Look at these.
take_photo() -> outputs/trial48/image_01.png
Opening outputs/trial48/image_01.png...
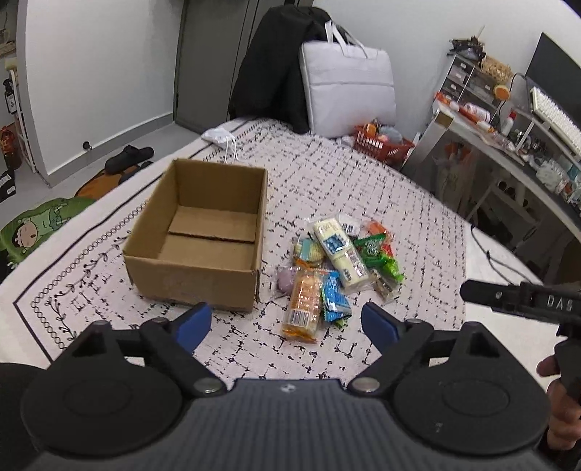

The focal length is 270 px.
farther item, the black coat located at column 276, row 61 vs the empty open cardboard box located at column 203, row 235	the black coat
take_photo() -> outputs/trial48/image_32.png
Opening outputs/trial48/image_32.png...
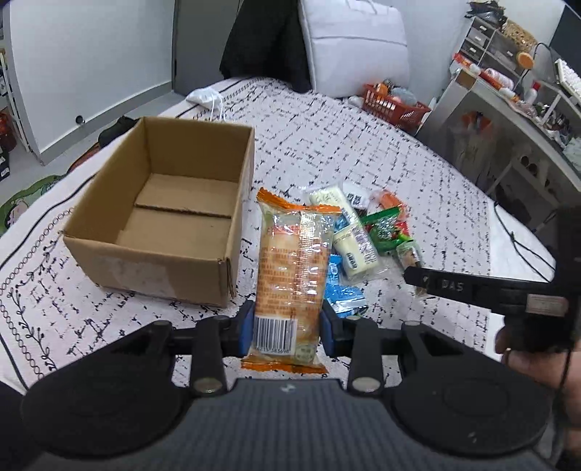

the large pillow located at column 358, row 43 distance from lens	0.524m
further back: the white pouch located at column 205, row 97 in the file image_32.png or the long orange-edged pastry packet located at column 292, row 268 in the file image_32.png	the white pouch
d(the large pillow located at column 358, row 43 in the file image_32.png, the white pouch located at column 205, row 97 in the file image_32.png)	0.405m
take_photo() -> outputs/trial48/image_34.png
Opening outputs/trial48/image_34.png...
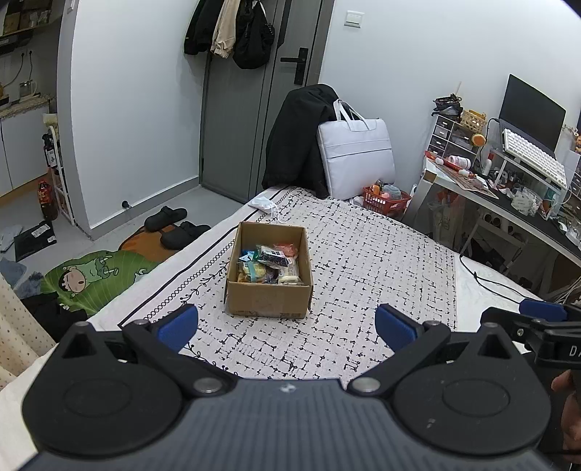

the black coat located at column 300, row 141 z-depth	0.874m
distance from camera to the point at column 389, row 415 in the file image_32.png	0.047m
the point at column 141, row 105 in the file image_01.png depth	1.243m
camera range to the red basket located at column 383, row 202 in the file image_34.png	0.890m
